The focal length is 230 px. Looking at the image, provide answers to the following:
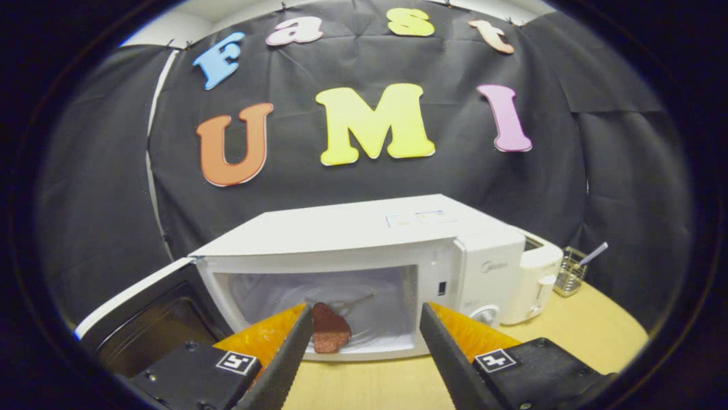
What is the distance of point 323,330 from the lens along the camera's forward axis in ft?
1.036

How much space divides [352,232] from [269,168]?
1.748 ft

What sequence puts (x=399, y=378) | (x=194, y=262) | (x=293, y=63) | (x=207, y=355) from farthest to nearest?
(x=293, y=63) > (x=399, y=378) > (x=194, y=262) > (x=207, y=355)

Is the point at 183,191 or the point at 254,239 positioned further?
the point at 183,191

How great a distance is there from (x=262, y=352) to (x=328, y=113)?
737 mm

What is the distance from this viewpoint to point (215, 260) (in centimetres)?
20.4

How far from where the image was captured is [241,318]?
0.774 ft

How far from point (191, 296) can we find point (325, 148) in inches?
23.84

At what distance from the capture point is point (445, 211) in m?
0.328

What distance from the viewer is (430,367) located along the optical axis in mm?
242

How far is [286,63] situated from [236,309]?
2.920 feet

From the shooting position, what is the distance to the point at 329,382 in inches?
8.81

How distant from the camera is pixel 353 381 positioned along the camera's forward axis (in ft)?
0.738

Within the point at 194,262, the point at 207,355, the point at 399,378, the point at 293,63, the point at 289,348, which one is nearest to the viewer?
the point at 207,355

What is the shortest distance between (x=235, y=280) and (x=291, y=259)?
0.488 feet

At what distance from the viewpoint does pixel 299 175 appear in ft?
2.212

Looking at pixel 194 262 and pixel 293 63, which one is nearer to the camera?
pixel 194 262

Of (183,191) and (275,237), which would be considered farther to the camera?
(183,191)

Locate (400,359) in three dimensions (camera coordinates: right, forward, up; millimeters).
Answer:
(65, 278, -293)

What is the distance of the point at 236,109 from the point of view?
639 millimetres

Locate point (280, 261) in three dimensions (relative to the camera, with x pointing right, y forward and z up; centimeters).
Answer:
(-8.8, 20.8, -6.6)

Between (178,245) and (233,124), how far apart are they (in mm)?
606

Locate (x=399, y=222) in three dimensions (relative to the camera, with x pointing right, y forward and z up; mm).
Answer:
(46, 283, -26)
